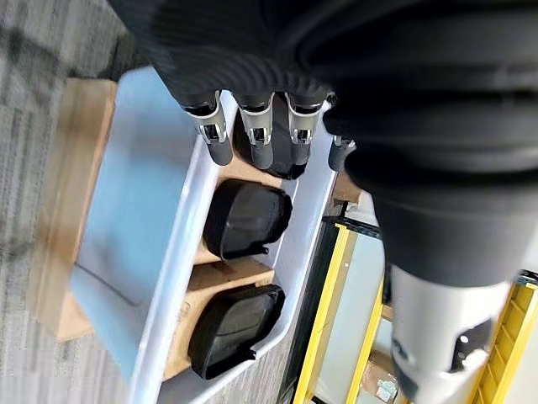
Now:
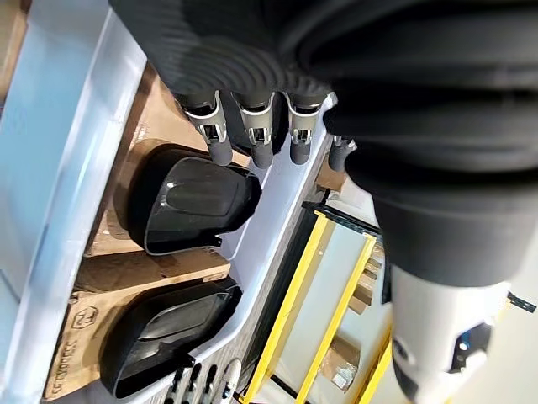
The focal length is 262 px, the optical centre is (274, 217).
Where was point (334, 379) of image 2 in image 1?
[377, 393]
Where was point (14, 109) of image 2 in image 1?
[114, 165]
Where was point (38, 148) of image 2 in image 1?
[140, 190]
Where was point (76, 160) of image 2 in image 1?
[193, 190]
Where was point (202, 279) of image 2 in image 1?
[254, 284]
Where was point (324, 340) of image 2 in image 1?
[362, 353]
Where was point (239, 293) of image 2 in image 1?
[283, 297]
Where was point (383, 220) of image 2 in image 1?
on the gripper
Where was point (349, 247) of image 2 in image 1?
[373, 255]
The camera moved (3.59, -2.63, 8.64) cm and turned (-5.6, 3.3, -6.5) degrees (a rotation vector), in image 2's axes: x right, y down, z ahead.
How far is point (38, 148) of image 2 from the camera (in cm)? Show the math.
Same point in image 1: (140, 190)
Lens distortion: small
Without the rotation = (140, 190) rotated by (5.6, -3.3, 6.5) degrees = (123, 146)
Disparity in x = 123 - 38 = 85 px
Pixels from centre = 123 - 274 = -151 px
Depth = (focal length * move right - pixels from centre * move ahead) / disparity = (262 * 3.59 - (-151) * 8.64) / 85 = (940.58 - (-1304.64)) / 85 = 2245.22 / 85 = 26.4 cm
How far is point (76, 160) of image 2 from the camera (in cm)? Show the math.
Same point in image 1: (193, 190)
Lens distortion: small
Without the rotation = (193, 190) rotated by (5.6, -3.3, 6.5) degrees = (180, 153)
Disparity in x = 180 - 76 = 104 px
Pixels from centre = 180 - 274 = -94 px
Depth = (focal length * move right - pixels from centre * move ahead) / disparity = (262 * 3.59 - (-94) * 8.64) / 104 = (940.58 - (-812.16)) / 104 = 1752.74 / 104 = 16.9 cm
